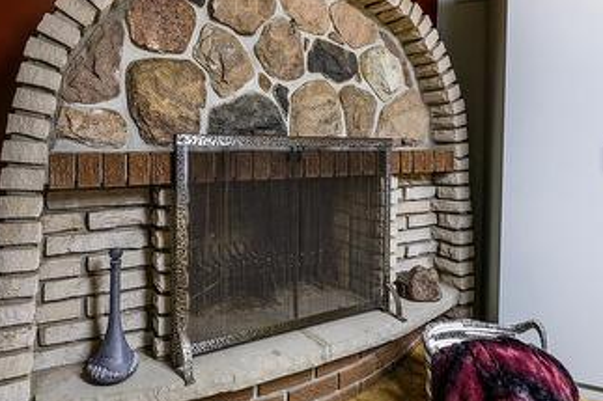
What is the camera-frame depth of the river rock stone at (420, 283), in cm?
218.4
